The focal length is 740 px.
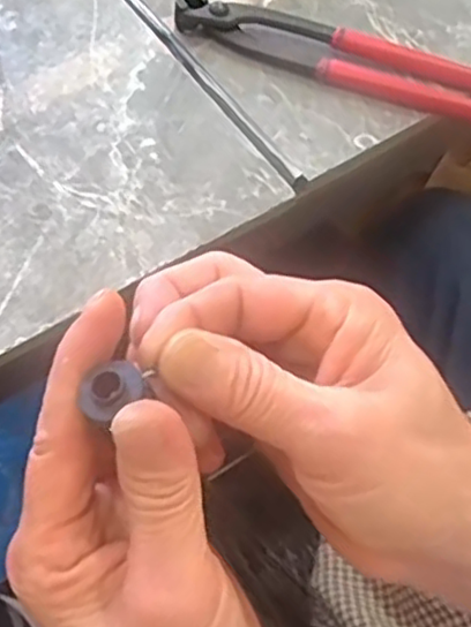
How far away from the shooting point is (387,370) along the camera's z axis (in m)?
0.229

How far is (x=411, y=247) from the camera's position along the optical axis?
50.0 centimetres

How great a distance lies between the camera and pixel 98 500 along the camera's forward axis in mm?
232

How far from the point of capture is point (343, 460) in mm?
216

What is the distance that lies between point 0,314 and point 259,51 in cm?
21.0

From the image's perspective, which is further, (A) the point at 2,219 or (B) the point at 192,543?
(A) the point at 2,219

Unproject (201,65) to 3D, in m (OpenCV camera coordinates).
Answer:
(-0.019, -0.143, 0.413)

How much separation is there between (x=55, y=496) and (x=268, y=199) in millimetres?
204

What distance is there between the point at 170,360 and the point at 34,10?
301mm

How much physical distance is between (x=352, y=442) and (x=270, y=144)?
0.709 feet

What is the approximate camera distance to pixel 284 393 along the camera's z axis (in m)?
0.220

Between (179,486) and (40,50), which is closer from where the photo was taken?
(179,486)

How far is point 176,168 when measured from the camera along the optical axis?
379 mm

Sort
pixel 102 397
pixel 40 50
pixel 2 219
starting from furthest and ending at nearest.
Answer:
pixel 40 50 > pixel 2 219 > pixel 102 397

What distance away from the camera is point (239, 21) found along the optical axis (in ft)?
1.373

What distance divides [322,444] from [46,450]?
79 mm

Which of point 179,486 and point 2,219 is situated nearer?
point 179,486

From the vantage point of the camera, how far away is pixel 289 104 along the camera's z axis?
0.405 metres

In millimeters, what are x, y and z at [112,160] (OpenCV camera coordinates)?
(-64, -79, 376)

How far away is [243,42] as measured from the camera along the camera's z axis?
417 mm

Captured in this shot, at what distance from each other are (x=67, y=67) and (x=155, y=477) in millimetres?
278

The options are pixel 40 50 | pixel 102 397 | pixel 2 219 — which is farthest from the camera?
pixel 40 50

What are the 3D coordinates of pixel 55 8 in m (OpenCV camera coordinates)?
(-0.108, -0.183, 0.424)
